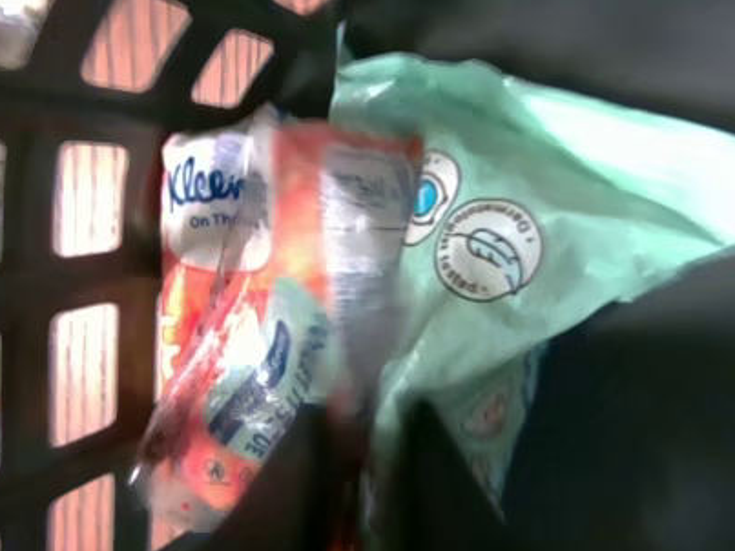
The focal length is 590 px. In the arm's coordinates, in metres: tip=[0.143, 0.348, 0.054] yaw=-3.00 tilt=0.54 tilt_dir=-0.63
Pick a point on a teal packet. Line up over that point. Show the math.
Teal packet: pixel (584, 192)
Where the gripper would land: (354, 437)
Gap right in the picture ~ 0.033 m
Gap up in the picture ~ 0.040 m
Picture right, in the arm's axes = (cos(yaw), sin(yaw)) = (cos(-3.00), sin(-3.00)) = (-0.990, -0.141)
Picture up, in the arm's axes = (-sin(yaw), cos(yaw)) = (0.141, -0.990)
Move = gap right * picture right + gap up * picture up = 0.033 * (-0.990, -0.141) + 0.040 * (0.141, -0.990) = (-0.027, -0.044) m
New position = tip + move = (0.143, 0.348) + (-0.027, -0.044) = (0.116, 0.304) m
Length of the move = sqrt((-0.027)**2 + (-0.044)**2) = 0.052 m
Lined up before the move (within 0.02 m)? 0.052 >= 0.02, so no
